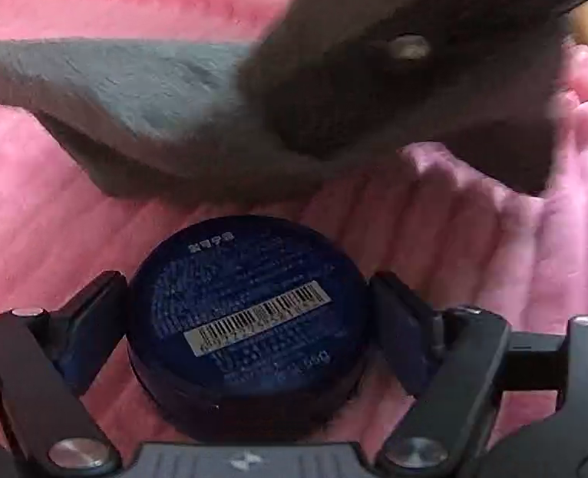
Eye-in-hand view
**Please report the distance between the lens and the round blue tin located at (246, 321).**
Around 5.0 inches

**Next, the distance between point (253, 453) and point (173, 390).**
Around 2.3 inches

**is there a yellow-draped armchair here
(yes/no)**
No

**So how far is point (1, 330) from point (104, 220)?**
Around 4.2 inches

